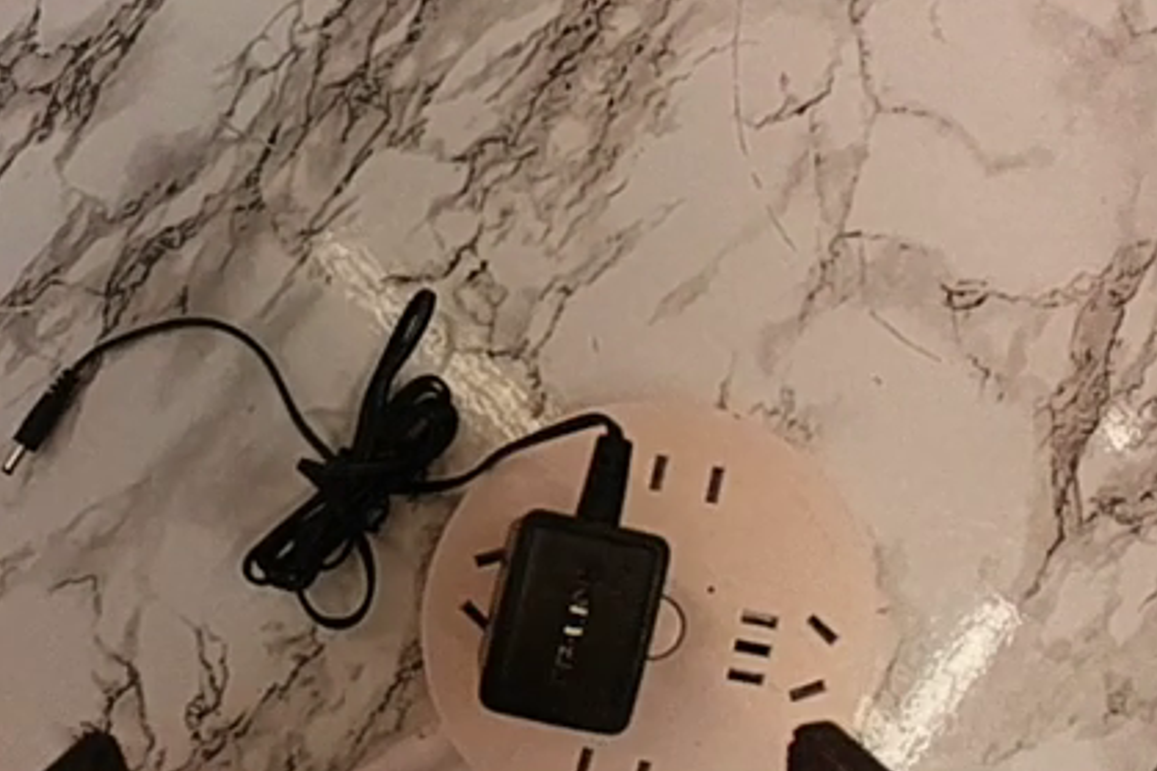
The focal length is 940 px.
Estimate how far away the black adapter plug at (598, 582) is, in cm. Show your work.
Physical size ≈ 2.5 cm
Edges: (507, 562), (658, 596)
Size in the image = sqrt((658 - 507)^2 + (596 - 562)^2) = 155 px
Distance = focal length * physical size / size in the image = 940 * 2.5 / 155 = 15.2 cm
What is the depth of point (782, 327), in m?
0.230
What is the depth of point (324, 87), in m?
0.273
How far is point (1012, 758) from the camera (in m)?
0.188
